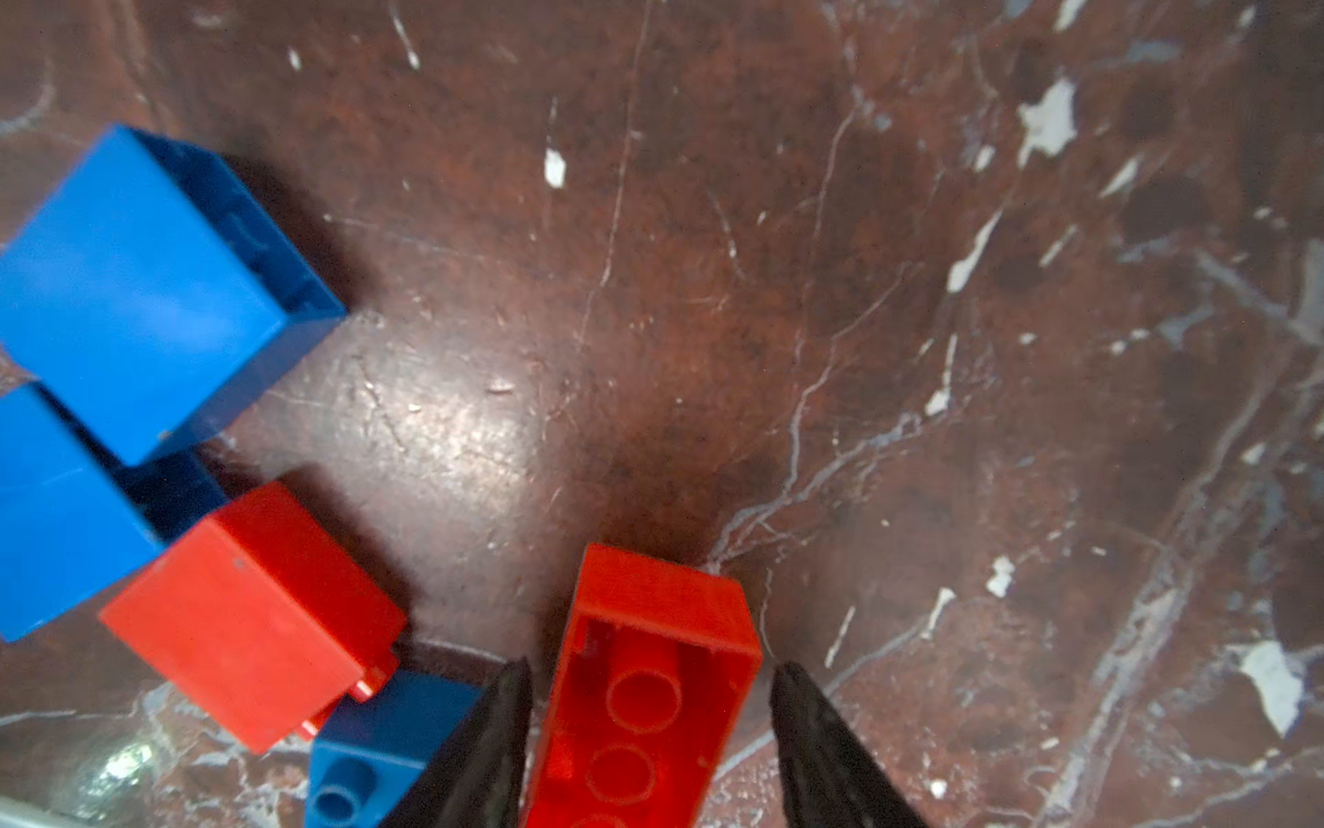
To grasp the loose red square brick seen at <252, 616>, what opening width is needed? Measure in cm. 3.9 cm
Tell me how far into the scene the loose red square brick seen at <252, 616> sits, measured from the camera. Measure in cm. 8.4 cm
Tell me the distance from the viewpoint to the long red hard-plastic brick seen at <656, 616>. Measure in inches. 3.0 in
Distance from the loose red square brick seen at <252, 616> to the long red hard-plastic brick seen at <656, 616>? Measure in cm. 7.3 cm
